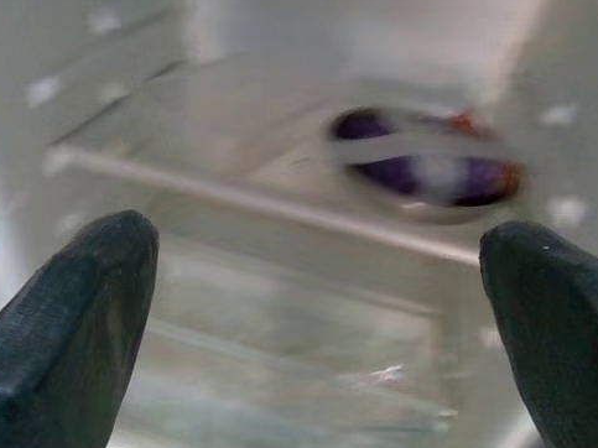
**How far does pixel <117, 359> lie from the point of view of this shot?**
approx. 7.8 cm

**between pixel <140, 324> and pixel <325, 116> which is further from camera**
pixel <325, 116>

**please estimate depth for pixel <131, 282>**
approx. 8.3 cm

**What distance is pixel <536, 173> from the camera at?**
approx. 38.4 cm

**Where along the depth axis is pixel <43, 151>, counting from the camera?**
approx. 39.2 cm

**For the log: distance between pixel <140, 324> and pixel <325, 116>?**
approx. 39.0 cm

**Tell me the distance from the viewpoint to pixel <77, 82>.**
approx. 41.1 cm

